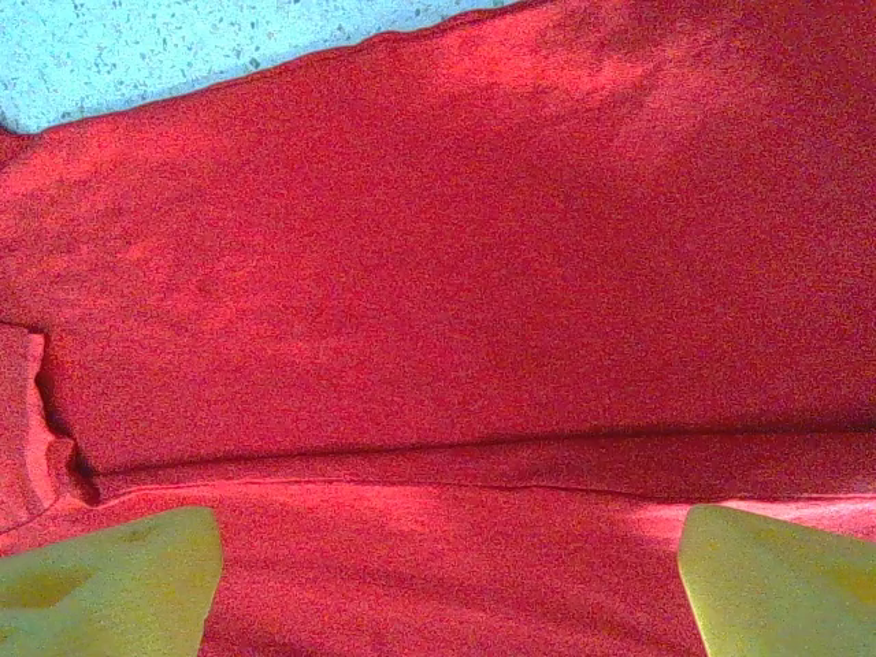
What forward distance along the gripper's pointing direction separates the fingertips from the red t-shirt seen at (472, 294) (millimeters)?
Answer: 109 millimeters.
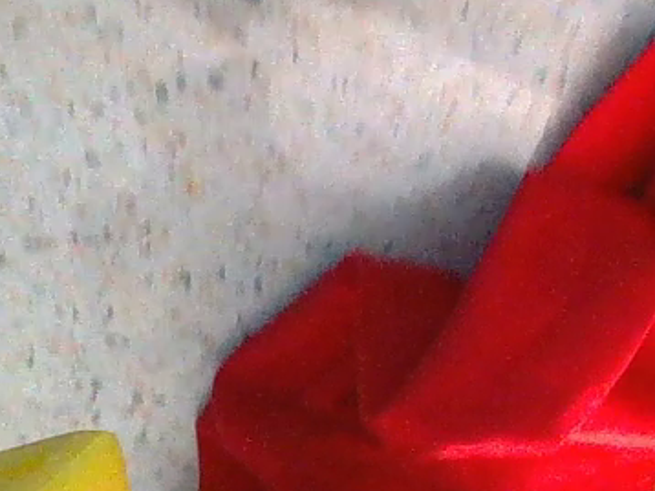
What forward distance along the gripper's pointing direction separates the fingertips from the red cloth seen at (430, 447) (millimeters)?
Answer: 32 millimeters.
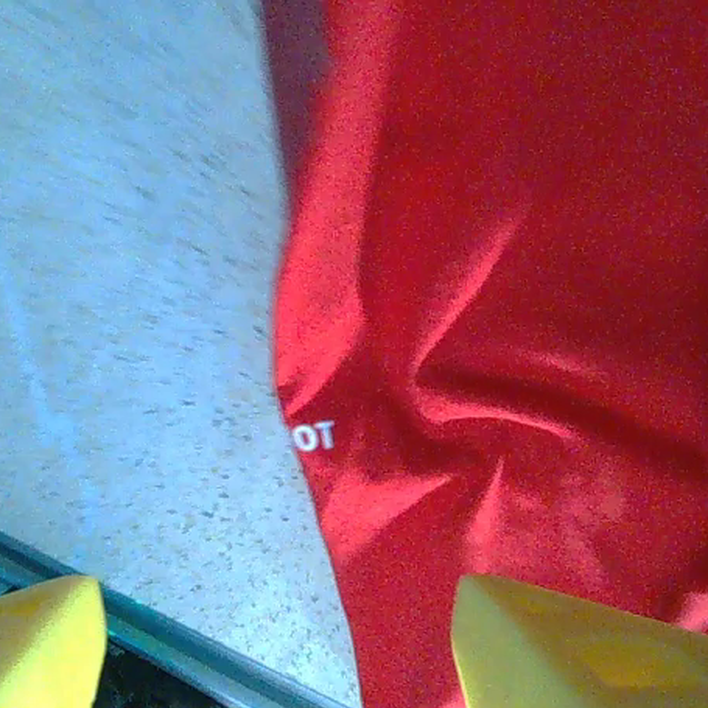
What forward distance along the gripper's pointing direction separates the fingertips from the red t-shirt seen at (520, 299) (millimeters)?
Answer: 81 millimeters.
